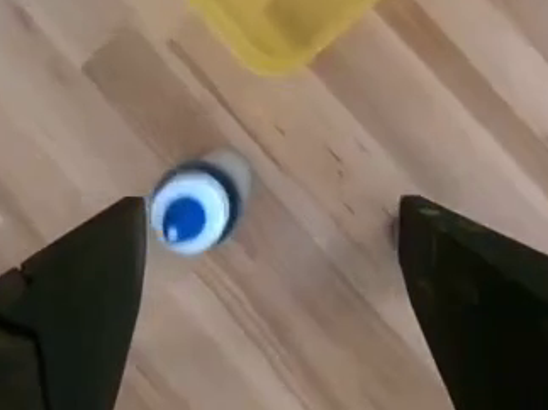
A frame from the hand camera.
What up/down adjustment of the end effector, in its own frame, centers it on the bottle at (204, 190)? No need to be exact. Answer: Move the gripper 4 centimeters down.
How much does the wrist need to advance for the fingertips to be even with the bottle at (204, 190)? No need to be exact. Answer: Around 8 centimeters forward.
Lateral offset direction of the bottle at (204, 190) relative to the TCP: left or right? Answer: The answer is left.
